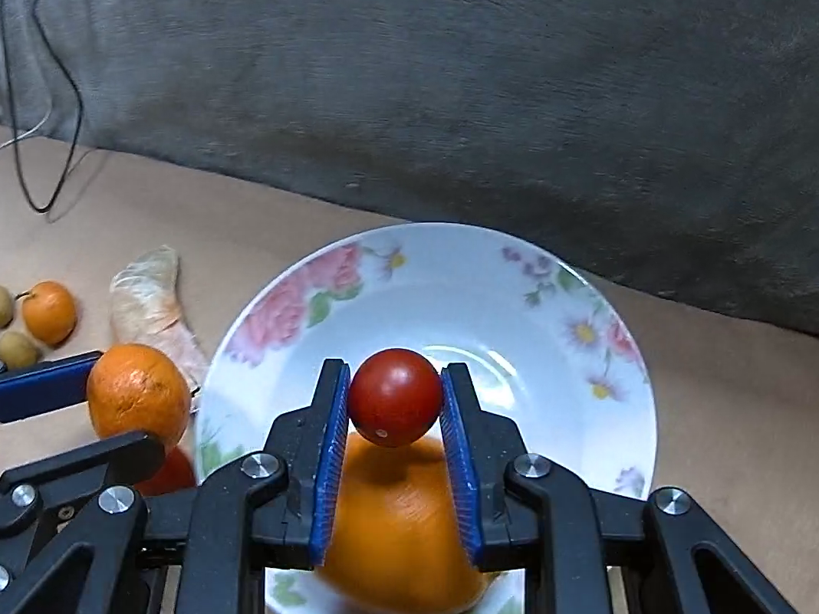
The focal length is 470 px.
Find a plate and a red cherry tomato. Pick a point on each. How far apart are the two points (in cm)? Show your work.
Plate: at (538, 309), depth ≈ 19.3 cm
Red cherry tomato: at (395, 398), depth ≈ 10.6 cm
Difference across the image ≈ 6.3 cm
Depth difference = 19.3 − 10.6 = 8.7 cm
Distance = √(difference across the image² + depth difference²) = √(6.3² + 8.7²) = 10.7 cm
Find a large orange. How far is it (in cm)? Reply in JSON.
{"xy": [401, 530], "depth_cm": 11.2}
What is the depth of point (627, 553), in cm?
6.3
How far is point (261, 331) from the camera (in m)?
0.198
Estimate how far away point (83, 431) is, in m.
0.195
